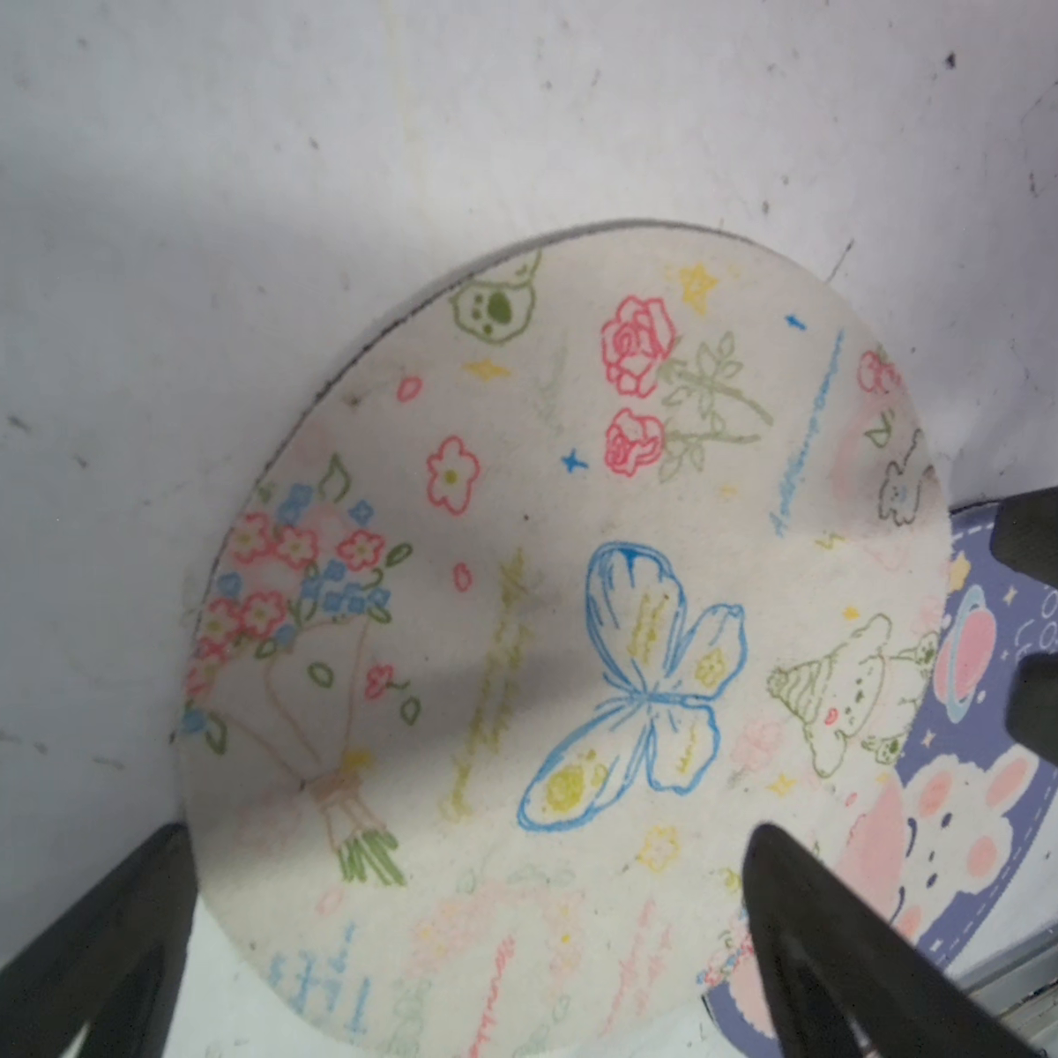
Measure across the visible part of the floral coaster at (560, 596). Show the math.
True size: about 16.7 cm
Opposite edges: (244, 952), (873, 337)
Size in the image = sqrt((873 - 244)^2 + (952 - 337)^2) = 880 px
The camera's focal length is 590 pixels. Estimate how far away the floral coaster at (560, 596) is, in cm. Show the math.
Depth = focal length * true size / size in the image = 590 * 16.7 / 880 = 11.2 cm
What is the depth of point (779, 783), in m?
0.15
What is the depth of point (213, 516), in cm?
8.5
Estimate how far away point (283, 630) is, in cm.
9.2
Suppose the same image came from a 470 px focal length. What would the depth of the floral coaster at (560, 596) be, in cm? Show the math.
Depth = focal length * true size / size in the image = 470 * 16.7 / 880 = 8.9 cm
